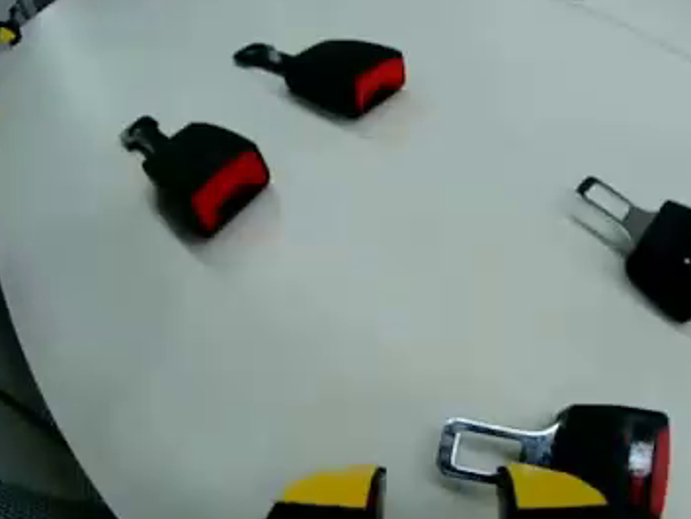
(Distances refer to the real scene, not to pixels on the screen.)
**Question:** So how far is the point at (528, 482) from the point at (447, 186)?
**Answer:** 126mm

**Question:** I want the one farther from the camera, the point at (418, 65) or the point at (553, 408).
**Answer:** the point at (418, 65)

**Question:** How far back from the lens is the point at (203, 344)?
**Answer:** 153mm

